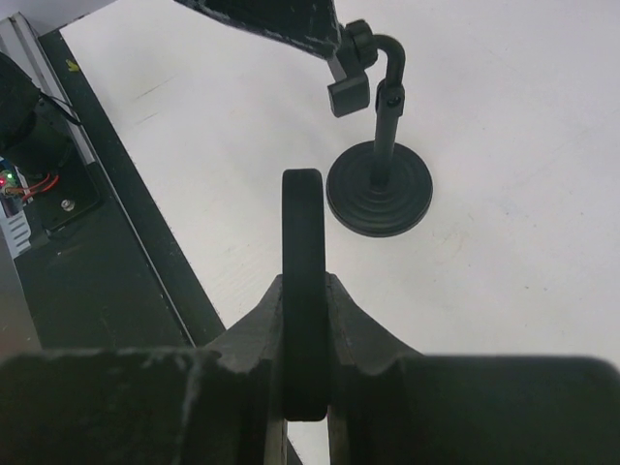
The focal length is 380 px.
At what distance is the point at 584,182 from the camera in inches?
15.31

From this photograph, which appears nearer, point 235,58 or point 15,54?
point 235,58

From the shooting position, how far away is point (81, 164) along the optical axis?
0.452m

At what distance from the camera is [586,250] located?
1.187 ft

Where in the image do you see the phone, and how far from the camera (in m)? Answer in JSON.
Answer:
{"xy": [266, 21], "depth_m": 0.170}

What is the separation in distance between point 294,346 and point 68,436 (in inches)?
3.01

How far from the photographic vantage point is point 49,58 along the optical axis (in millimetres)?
558

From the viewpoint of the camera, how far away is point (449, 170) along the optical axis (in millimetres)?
410

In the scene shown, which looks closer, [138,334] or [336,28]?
[336,28]

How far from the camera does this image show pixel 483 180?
40.1 cm

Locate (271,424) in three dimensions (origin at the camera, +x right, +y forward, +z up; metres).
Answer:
(-0.008, 0.072, -0.036)

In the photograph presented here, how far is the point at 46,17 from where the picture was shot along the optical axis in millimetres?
608

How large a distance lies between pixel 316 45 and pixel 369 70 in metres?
0.319

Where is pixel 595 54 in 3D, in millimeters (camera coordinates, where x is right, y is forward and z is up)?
(342, 451, 220)

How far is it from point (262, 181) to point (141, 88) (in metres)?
0.234

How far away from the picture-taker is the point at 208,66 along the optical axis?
0.508 m

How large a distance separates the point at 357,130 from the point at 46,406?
441 millimetres

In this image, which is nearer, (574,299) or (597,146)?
(574,299)
